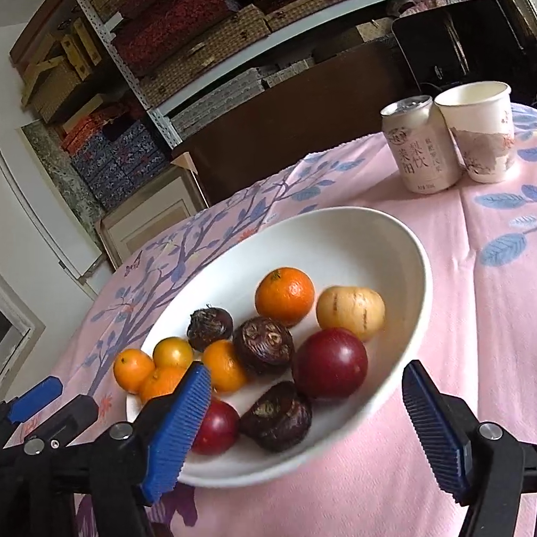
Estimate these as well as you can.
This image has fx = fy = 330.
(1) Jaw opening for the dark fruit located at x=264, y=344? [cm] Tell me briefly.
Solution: Around 3.9cm across.
